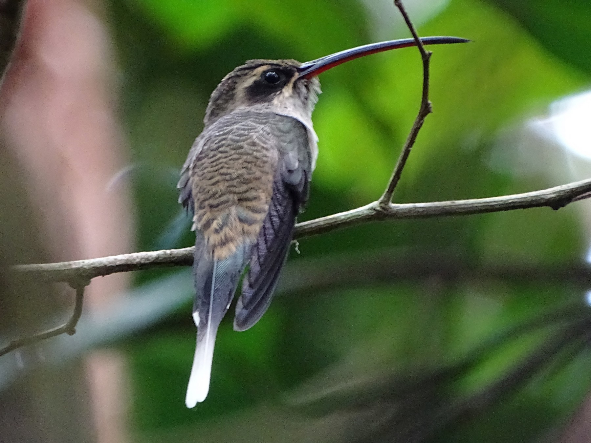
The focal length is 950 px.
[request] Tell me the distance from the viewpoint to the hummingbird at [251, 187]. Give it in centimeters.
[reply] Approximately 21.8 centimeters
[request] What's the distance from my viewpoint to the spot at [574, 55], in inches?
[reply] Approximately 9.9 inches
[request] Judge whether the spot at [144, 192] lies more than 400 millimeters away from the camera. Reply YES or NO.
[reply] NO
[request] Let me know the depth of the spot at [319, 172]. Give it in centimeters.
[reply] Approximately 24.2 centimeters
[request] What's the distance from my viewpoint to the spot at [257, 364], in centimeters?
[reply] Approximately 23.4 centimeters
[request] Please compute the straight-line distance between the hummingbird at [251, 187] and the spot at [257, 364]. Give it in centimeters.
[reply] Approximately 4.6 centimeters
